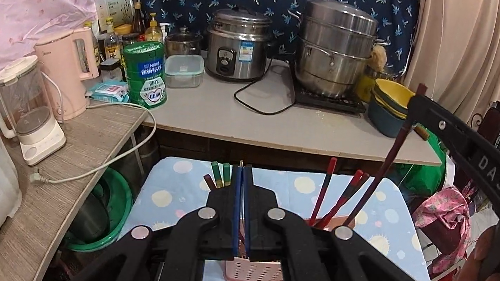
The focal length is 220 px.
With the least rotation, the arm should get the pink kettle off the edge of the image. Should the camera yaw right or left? Right
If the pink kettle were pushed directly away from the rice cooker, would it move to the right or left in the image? Left
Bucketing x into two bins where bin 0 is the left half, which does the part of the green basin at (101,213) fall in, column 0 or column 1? Column 0
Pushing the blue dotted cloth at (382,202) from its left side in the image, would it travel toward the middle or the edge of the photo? The edge
